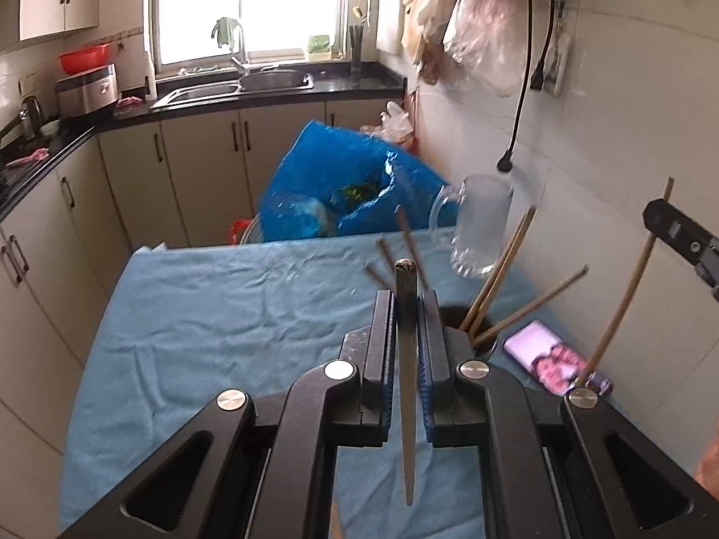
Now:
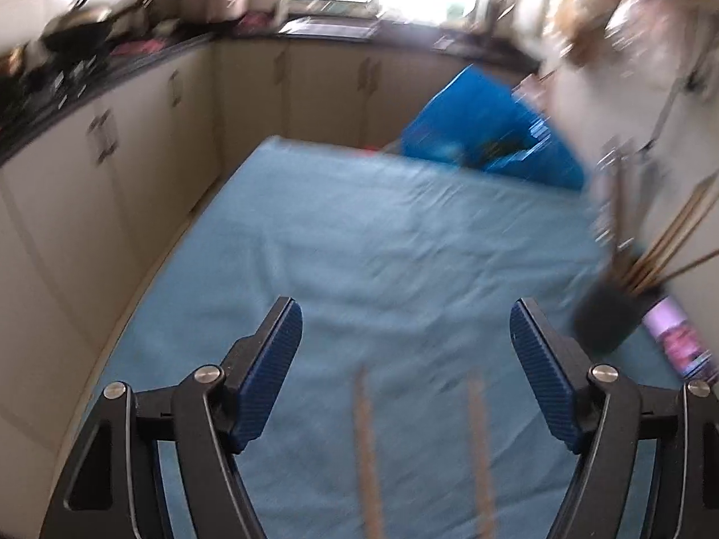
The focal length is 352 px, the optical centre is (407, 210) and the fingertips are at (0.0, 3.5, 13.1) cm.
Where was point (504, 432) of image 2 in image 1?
[358, 492]
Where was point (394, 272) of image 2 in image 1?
[246, 364]
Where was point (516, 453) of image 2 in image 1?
[372, 509]
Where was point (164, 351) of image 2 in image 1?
[93, 464]
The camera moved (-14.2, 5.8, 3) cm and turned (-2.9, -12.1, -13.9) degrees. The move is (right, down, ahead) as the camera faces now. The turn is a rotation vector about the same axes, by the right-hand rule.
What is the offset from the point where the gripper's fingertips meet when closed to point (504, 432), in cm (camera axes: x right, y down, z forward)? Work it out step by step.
Match in image 1: (358, 492)
Lens distortion: too large to triangulate
Depth by eye ≈ 25.4 cm
Right of the camera ≈ 8.5 cm
Down from the camera ≈ 19.4 cm
Offset = (right, down, depth) - fingertips = (8.5, 19.4, 25.4) - (0.0, 3.5, 13.1) = (8.5, 15.9, 12.3) cm
Between the fingers? no
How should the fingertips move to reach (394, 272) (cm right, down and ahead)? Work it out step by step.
Match in image 1: (246, 364)
Lens distortion: too large to triangulate
Depth by eye ≈ 39.7 cm
Right of the camera = (x - centre x) · depth / focal length = (394 - 407) · 39.7 / 352 = -1.5 cm
Down from the camera = (y - centre y) · depth / focal length = (272 - 210) · 39.7 / 352 = 7.0 cm
Offset = (right, down, depth) - fingertips = (-1.5, 7.0, 39.7) - (0.0, 3.5, 13.1) = (-1.5, 3.5, 26.6) cm
Between the fingers? no
